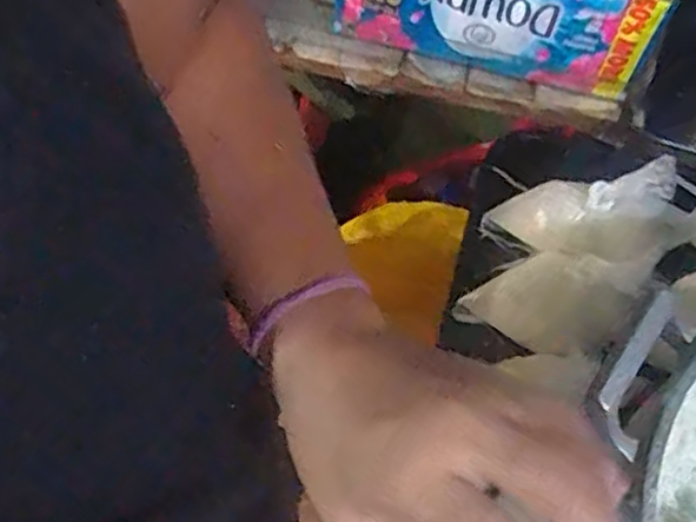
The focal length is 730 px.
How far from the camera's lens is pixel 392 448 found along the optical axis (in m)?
0.227

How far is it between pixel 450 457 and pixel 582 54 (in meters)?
0.441

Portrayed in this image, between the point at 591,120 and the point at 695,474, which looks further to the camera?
the point at 591,120

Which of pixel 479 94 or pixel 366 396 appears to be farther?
pixel 479 94

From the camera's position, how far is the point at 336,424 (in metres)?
0.245

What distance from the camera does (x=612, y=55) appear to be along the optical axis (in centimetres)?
57.4

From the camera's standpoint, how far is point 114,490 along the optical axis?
283 mm

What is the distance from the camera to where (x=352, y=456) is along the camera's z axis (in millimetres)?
236

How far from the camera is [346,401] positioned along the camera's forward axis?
245 mm

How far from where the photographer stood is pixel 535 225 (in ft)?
1.936

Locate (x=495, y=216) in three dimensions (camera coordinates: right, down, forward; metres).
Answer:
(0.122, -0.033, 0.617)

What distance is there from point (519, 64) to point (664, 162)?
13.9 centimetres

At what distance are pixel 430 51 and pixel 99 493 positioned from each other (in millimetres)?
442

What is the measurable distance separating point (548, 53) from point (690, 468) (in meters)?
0.326

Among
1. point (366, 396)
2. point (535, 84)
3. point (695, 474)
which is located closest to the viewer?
point (366, 396)

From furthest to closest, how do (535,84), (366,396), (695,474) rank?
(535,84) → (695,474) → (366,396)

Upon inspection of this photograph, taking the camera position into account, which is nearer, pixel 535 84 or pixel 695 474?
pixel 695 474

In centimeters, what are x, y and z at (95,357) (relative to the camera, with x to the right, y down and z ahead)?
(-10.3, 4.1, 29.6)

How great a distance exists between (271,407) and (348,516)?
11.4 cm

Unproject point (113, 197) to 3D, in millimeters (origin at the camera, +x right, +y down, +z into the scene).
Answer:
(-95, -24, 301)

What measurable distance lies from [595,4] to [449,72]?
4.63 inches

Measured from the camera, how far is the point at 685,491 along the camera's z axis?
0.409 meters

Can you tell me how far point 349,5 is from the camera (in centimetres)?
59.1
